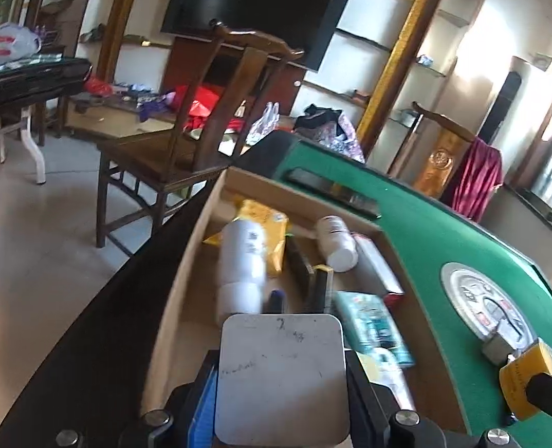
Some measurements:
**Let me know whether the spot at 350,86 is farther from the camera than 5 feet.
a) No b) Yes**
b)

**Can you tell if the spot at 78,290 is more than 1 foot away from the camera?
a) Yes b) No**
a)

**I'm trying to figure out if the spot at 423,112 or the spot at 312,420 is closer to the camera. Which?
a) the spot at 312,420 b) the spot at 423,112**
a)

